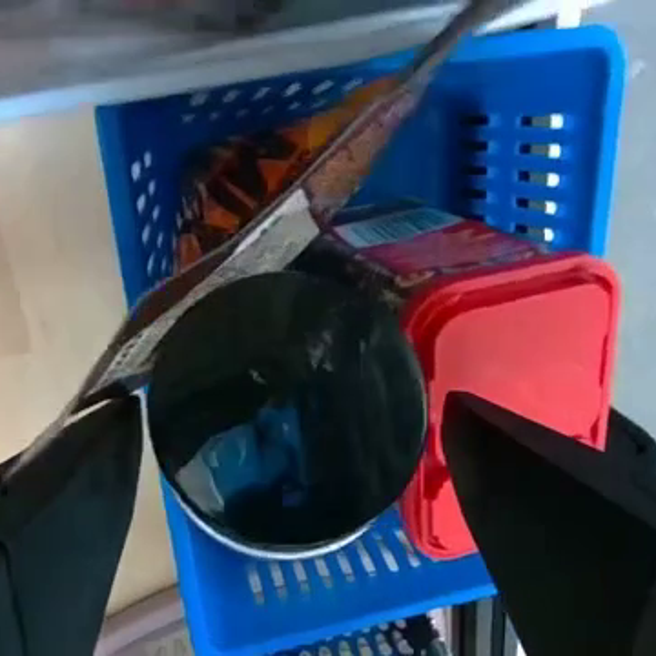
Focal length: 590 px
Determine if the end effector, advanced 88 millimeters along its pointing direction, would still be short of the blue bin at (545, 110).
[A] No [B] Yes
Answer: A
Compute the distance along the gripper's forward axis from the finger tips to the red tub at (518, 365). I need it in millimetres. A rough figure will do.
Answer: 12 millimeters
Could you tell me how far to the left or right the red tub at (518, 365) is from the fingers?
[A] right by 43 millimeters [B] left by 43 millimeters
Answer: A
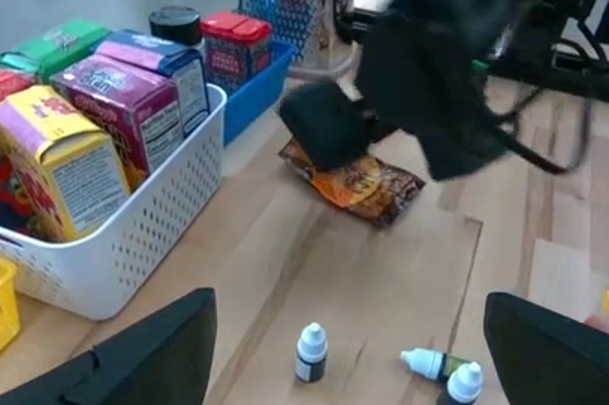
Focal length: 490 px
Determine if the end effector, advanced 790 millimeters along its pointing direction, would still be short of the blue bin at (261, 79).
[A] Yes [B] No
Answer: B
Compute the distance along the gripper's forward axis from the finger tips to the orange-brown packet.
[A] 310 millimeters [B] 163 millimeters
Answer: A
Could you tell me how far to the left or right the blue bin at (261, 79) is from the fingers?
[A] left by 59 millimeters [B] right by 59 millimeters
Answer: A
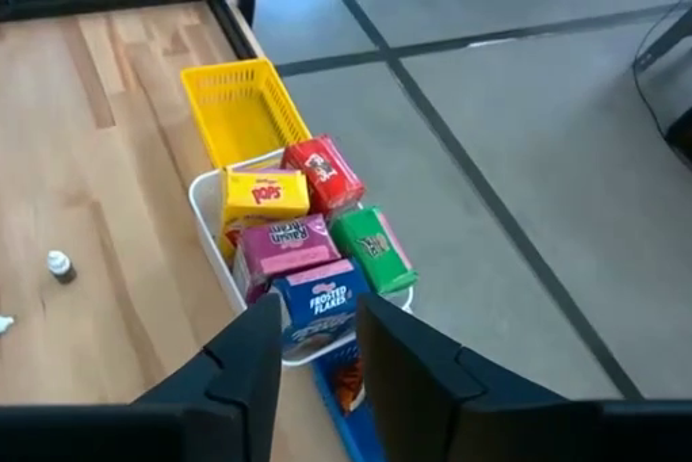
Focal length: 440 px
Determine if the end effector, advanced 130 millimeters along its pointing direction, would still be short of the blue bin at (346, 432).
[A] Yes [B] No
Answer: A
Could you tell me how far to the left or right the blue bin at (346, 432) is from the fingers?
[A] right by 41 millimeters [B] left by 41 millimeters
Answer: A
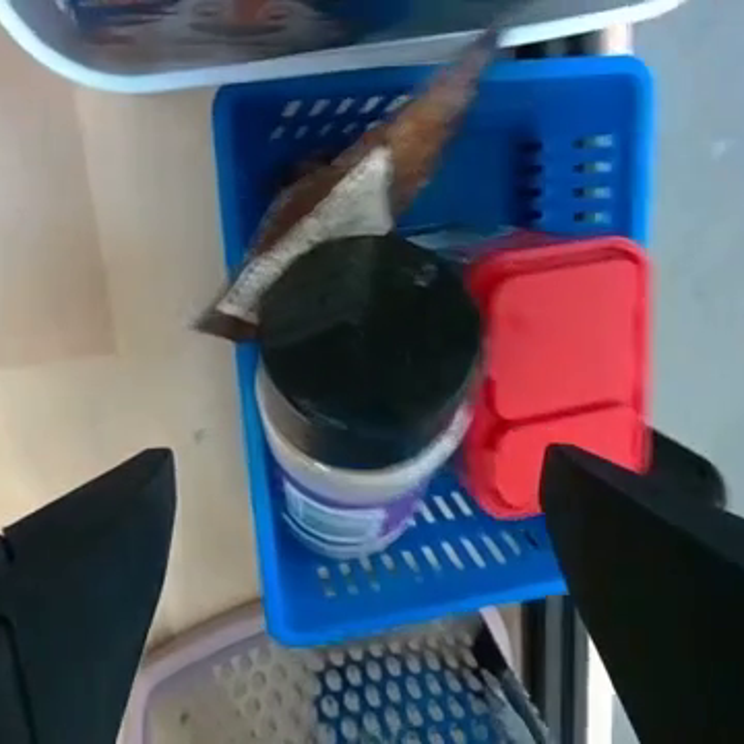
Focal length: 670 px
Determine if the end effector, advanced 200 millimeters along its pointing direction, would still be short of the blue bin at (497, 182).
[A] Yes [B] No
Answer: B
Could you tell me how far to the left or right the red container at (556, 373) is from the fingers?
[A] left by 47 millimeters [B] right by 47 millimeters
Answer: B
